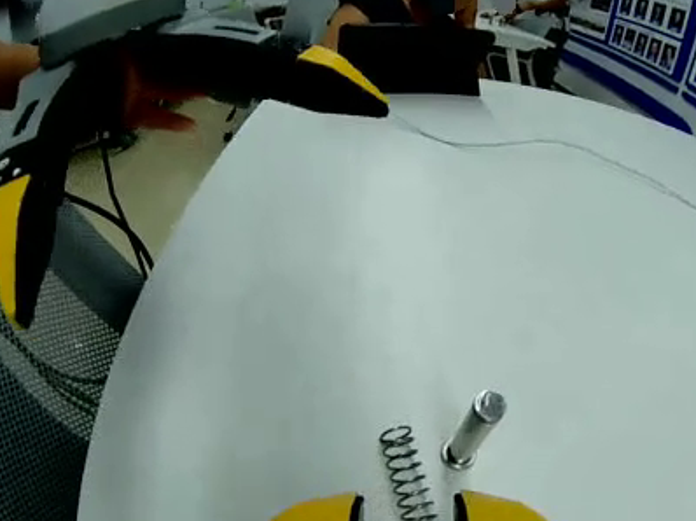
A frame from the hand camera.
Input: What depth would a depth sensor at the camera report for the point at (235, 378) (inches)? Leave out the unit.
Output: 7.3
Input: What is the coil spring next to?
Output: A metal pin
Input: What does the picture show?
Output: A white table with a few small metal parts on it, seen between black and yellow gripper fingers, with people and furniture in the background.
